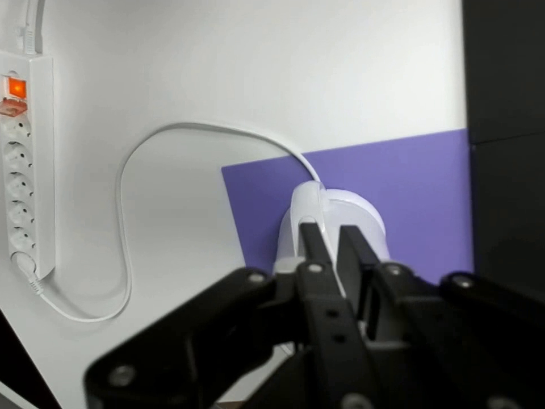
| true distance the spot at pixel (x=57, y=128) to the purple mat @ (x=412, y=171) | 18.0 inches |
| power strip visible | yes |
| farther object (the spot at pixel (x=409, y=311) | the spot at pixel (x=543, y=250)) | the spot at pixel (x=543, y=250) |
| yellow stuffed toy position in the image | no yellow stuffed toy in this image |
